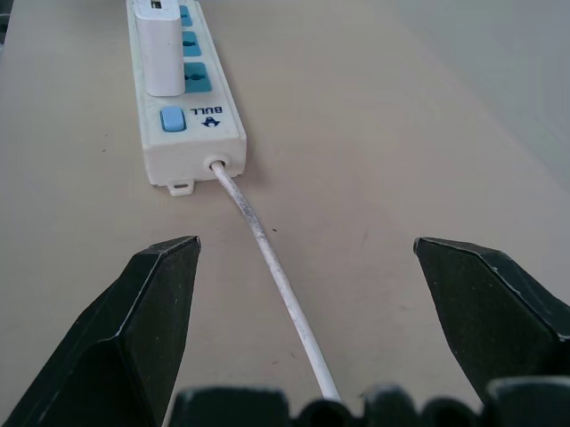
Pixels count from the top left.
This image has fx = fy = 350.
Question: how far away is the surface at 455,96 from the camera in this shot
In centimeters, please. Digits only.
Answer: 32.8

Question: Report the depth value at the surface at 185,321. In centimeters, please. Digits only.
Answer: 9.4

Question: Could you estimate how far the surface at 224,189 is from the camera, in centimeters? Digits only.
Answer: 22.4

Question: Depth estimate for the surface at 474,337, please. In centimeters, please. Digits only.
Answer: 7.6

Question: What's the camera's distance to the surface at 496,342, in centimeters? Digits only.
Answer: 6.8

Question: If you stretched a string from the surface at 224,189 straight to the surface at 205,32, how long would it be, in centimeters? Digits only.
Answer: 12.7

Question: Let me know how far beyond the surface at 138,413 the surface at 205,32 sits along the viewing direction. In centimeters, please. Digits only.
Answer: 19.9

